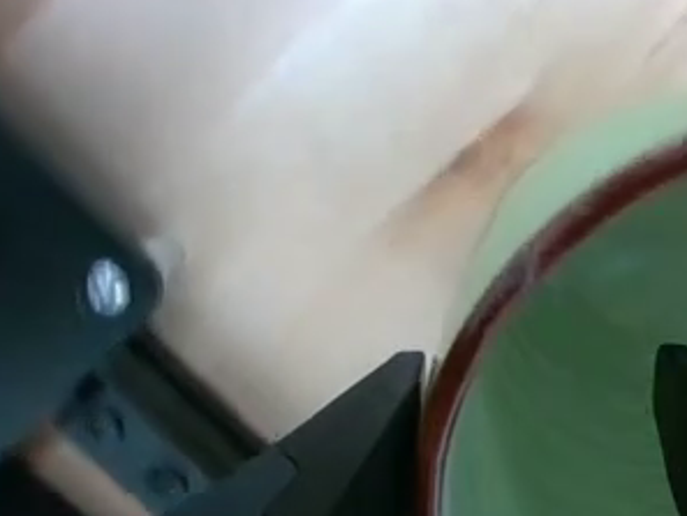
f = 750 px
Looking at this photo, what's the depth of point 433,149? I'd say 17.8cm.
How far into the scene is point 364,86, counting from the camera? The depth is 17.6cm.
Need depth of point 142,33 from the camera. Maybe 18.2cm.
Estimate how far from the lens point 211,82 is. The depth is 18.2cm.
